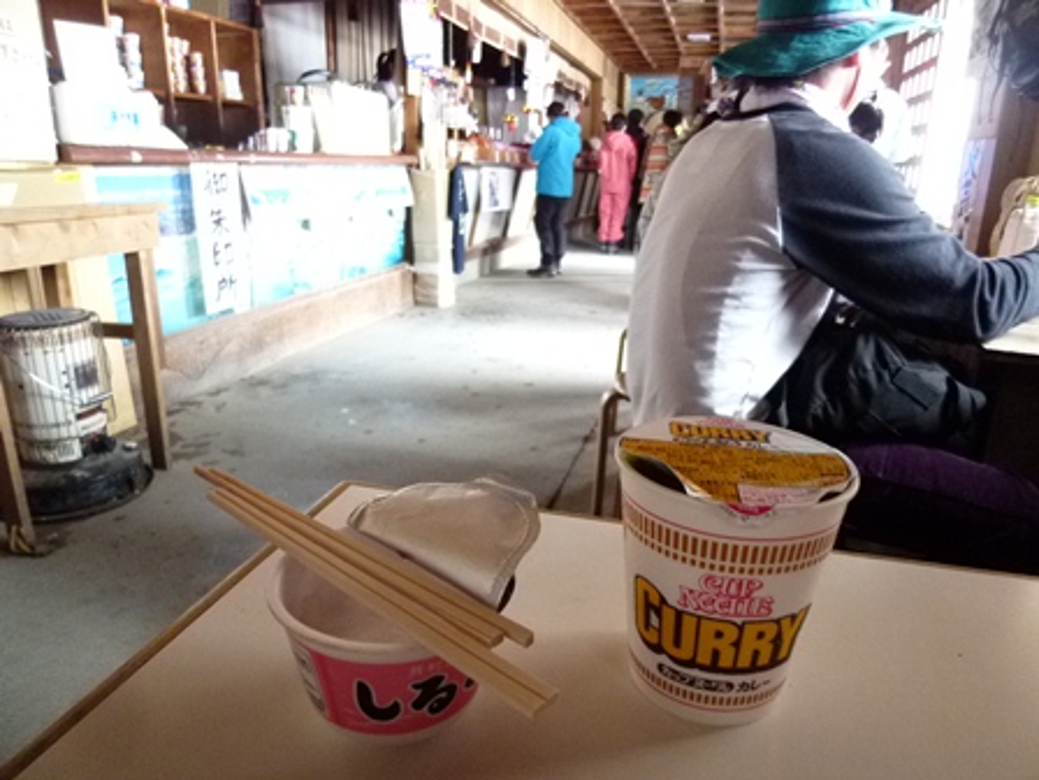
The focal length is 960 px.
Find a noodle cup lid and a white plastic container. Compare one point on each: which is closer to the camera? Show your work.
Noodle cup lid: pixel (738, 463), depth ≈ 38.9 cm
White plastic container: pixel (362, 662), depth ≈ 35.1 cm
Comparison: 35.1 < 38.9
Answer: white plastic container
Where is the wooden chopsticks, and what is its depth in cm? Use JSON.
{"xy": [390, 588], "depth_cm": 37.6}
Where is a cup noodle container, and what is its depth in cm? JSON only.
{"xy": [724, 558], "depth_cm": 36.3}
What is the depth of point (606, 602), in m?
0.48
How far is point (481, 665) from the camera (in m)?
0.35
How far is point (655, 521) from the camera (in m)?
0.38
